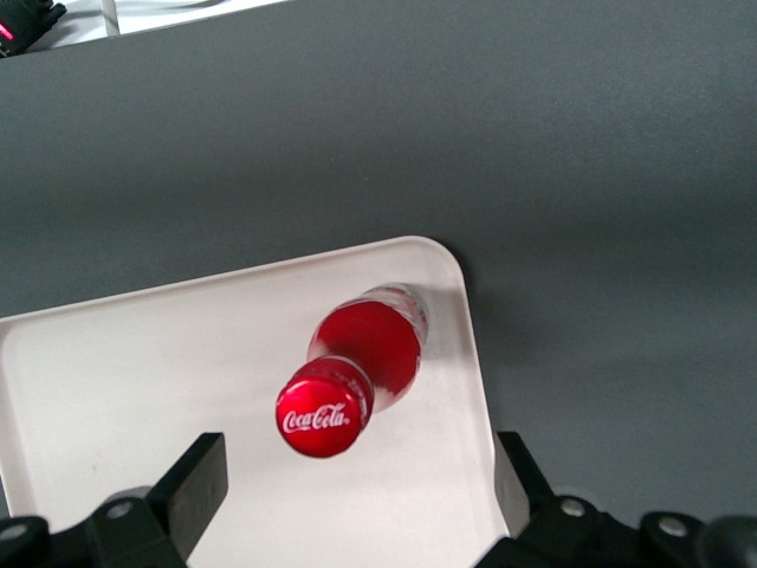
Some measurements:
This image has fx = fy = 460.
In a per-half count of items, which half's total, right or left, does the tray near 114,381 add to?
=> Left
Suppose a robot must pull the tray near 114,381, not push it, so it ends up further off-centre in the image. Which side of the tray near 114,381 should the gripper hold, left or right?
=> Left
